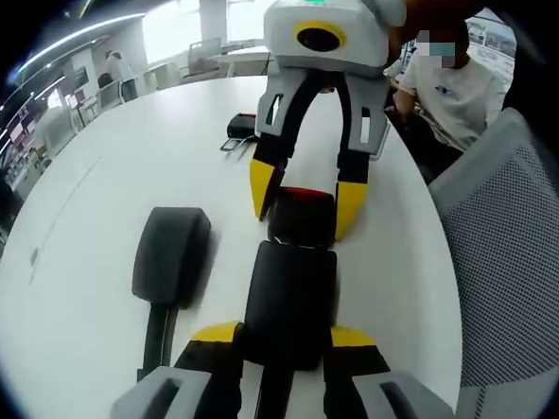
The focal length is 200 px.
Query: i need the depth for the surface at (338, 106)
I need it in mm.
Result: About 368 mm.
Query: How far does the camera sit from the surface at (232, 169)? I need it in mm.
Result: About 214 mm.
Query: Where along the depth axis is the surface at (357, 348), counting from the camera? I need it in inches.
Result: About 2.9 in.
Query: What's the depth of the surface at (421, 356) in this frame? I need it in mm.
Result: About 91 mm.
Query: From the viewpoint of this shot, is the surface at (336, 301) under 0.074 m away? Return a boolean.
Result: False
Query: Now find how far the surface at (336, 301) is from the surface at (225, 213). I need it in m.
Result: About 0.117 m.
